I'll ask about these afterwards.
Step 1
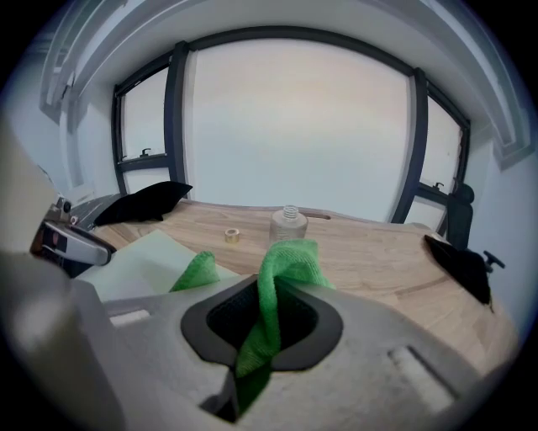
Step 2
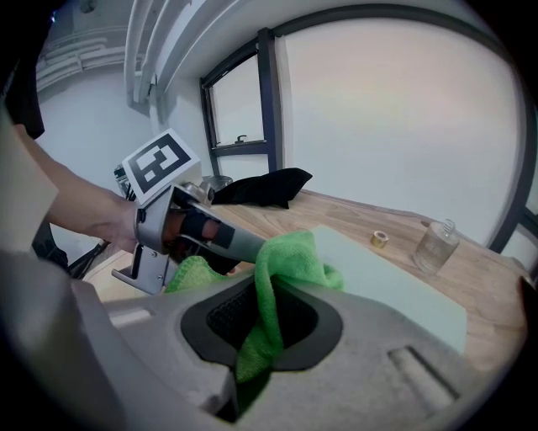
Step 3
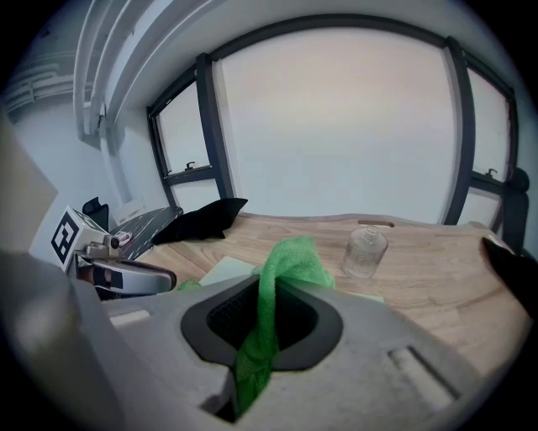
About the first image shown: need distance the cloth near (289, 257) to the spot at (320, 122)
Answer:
Approximately 0.799 m
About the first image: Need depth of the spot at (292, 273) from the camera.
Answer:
Approximately 0.095 m
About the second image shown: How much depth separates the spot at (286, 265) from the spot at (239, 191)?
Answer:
Approximately 0.283 m
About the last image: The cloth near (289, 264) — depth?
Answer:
Approximately 0.089 m
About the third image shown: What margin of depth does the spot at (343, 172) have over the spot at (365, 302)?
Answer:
Approximately 0.583 m
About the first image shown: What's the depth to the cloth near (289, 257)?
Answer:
Approximately 0.096 m
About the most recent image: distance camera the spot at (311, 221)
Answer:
Approximately 0.387 m
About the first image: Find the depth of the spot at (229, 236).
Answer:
Approximately 0.257 m
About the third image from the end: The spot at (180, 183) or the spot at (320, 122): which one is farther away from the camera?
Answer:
The spot at (320, 122)
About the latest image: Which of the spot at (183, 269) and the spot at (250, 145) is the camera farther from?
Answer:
The spot at (250, 145)
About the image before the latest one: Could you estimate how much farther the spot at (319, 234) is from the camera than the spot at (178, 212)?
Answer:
Approximately 0.067 m
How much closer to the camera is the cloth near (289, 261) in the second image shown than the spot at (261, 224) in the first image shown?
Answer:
0.243 m
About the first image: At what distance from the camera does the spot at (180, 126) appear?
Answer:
Approximately 0.663 m
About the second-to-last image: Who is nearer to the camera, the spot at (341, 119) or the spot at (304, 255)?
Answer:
The spot at (304, 255)
